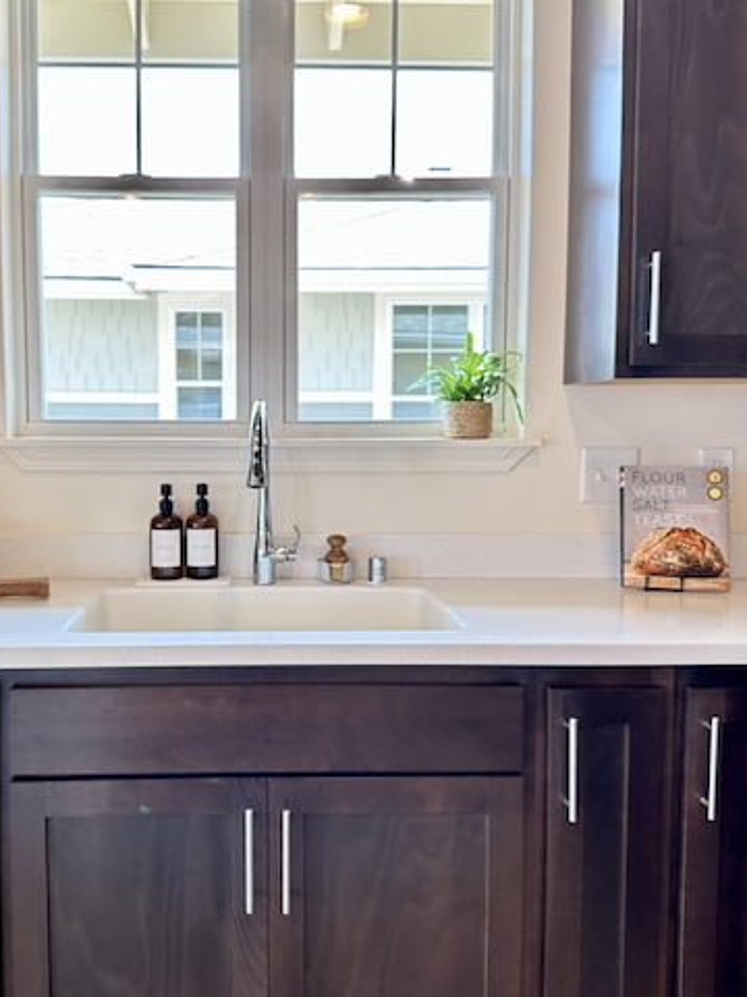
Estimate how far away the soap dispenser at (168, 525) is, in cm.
187.5
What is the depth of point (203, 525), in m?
1.88
